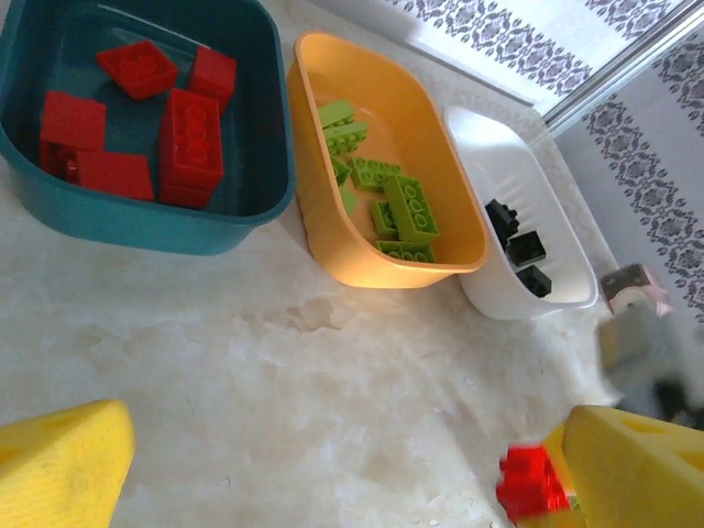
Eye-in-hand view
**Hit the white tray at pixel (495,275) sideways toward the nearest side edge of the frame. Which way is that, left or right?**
right

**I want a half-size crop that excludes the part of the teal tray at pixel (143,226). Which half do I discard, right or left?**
left

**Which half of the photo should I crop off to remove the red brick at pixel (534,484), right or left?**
right

